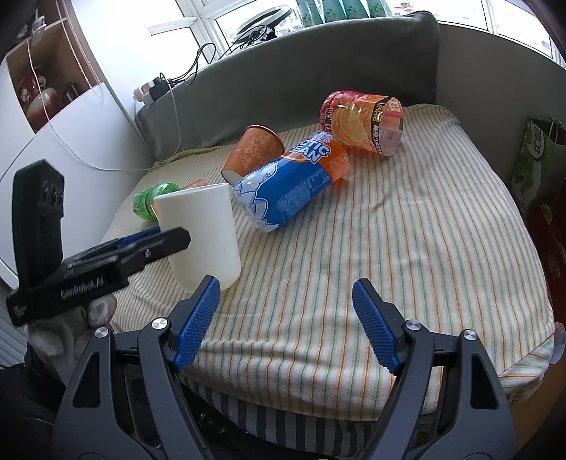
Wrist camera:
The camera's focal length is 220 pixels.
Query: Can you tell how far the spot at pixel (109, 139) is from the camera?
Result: The camera is separated from the spot at pixel (109, 139) by 49.1 cm.
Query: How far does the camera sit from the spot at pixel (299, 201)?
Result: The spot at pixel (299, 201) appears at a camera distance of 22.5 cm.
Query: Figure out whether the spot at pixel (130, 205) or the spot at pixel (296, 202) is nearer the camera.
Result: In this photo, of the spot at pixel (296, 202) and the spot at pixel (130, 205), the one closer to the camera is the spot at pixel (296, 202).
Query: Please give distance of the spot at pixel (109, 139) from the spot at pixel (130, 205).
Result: Measured point to point, the spot at pixel (109, 139) and the spot at pixel (130, 205) are 26.0 cm apart.
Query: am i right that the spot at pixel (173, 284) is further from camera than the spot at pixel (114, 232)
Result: no
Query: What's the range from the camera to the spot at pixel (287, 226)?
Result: The z-distance from the camera to the spot at pixel (287, 226) is 24.0 cm.
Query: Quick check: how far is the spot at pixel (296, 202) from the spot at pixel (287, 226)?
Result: From the spot at pixel (296, 202) to the spot at pixel (287, 226) it is 3.2 cm.
